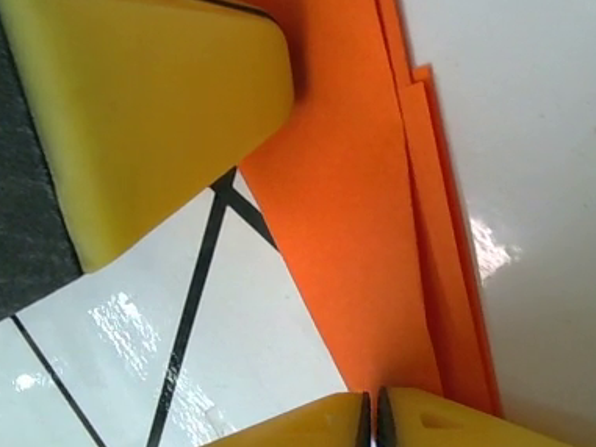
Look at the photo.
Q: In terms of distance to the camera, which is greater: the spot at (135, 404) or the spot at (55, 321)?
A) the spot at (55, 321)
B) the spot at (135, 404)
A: A)
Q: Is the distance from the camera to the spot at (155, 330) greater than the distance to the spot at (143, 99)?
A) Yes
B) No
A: A)
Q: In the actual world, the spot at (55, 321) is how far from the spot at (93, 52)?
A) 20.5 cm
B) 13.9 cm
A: B)
